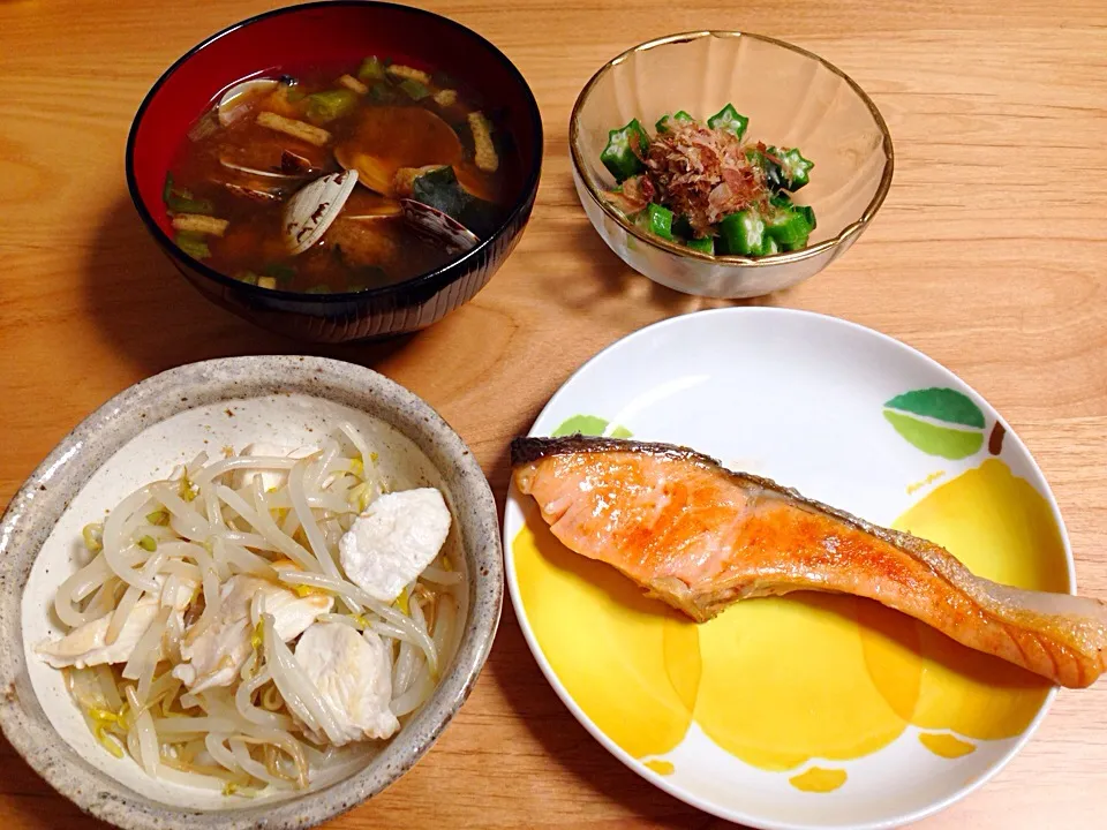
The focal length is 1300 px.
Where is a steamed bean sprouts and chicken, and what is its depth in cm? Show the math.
Location: (261, 617)
Opposite edges: (70, 693), (447, 534)
Size in pixels = √((447 − 70)² + (693 − 534)²) = 409 px
Real size ≈ 10.5 cm
Depth = focal length × real size ÷ size in pixels = 1300 × 10.5 ÷ 409 = 33.4 cm
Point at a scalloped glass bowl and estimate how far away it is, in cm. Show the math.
Location: (775, 119)
Opposite edges: (570, 121), (890, 174)
Size in pixels = √((890 − 570)² + (174 − 121)²) = 324 px
Real size ≈ 10.9 cm
Depth = focal length × real size ÷ size in pixels = 1300 × 10.9 ÷ 324 = 43.7 cm
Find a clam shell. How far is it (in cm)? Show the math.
Location: (316, 209)
Opposite edges: (287, 244), (348, 171)
Size in pixels = √((348 − 287)² + (244 − 171)²) = 95 px
Real size ≈ 2.8 cm
Depth = focal length × real size ÷ size in pixels = 1300 × 2.8 ÷ 95 = 38.3 cm
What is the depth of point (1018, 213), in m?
0.448
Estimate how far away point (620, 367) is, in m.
0.392
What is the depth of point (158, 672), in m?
0.334
